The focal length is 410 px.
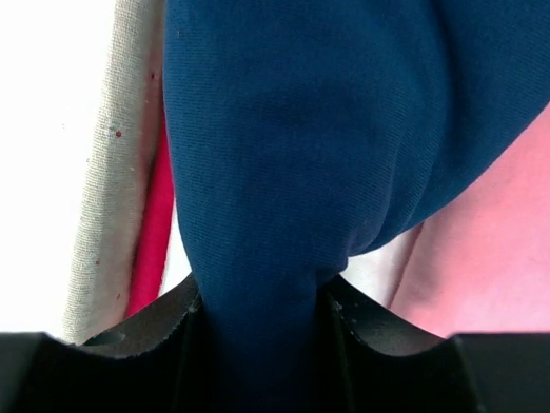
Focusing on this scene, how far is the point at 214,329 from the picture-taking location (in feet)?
0.340

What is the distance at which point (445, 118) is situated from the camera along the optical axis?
11.6 cm

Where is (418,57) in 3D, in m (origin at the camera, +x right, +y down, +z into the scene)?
(0.037, -0.039, 0.106)

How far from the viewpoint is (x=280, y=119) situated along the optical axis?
97mm

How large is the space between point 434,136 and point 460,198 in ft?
0.126

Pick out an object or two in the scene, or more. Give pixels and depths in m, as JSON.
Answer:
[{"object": "navy blue t-shirt", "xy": [293, 104], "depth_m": 0.097}]

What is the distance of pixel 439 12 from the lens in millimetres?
106

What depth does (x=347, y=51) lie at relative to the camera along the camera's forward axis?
0.318 feet

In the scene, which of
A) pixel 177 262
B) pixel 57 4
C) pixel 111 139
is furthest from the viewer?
pixel 57 4

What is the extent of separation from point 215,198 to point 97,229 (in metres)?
0.065

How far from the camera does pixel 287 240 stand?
10.0cm

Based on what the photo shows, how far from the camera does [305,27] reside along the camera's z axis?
0.094 meters

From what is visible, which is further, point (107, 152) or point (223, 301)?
point (107, 152)

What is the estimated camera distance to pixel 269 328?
0.102 meters

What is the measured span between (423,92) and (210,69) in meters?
0.056

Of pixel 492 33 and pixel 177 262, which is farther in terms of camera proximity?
pixel 177 262

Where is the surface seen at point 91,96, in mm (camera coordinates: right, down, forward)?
(-60, -36, 132)

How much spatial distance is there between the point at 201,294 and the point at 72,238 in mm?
69
